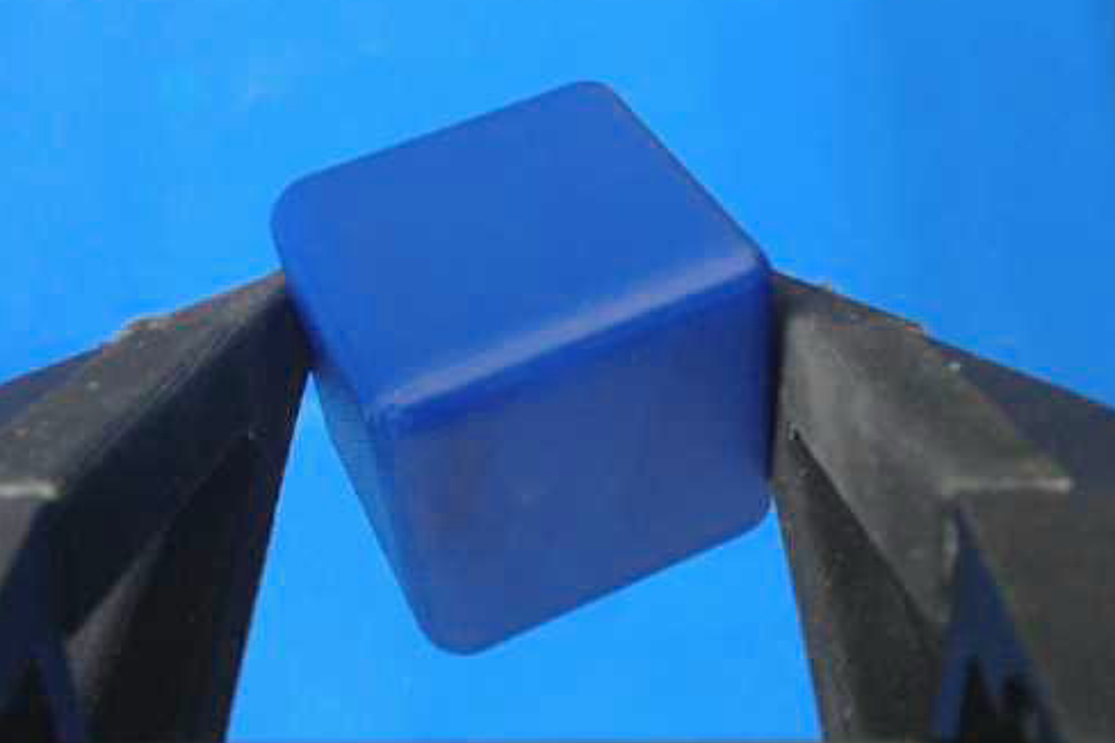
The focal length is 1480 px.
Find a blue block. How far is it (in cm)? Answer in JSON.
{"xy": [530, 361], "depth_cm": 12.6}
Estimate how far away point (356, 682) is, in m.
0.372
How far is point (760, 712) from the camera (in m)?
0.393
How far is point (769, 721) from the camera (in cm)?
39.2
